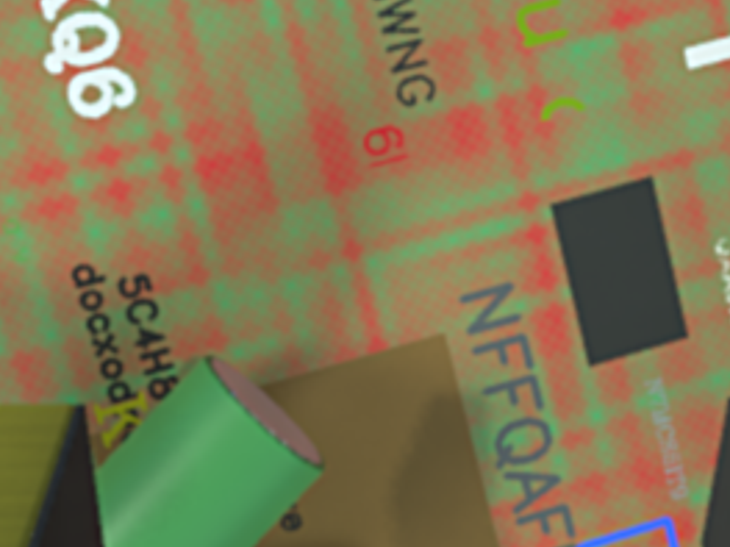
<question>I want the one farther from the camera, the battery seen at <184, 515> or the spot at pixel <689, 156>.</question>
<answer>spot at pixel <689, 156></answer>
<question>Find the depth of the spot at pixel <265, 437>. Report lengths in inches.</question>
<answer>6.4</answer>
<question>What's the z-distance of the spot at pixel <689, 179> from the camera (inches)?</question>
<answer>7.7</answer>
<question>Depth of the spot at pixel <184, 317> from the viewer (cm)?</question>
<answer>18.7</answer>
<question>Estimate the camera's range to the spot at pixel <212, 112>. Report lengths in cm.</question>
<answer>18.3</answer>
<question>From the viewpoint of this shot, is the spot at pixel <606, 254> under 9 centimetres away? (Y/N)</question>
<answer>N</answer>
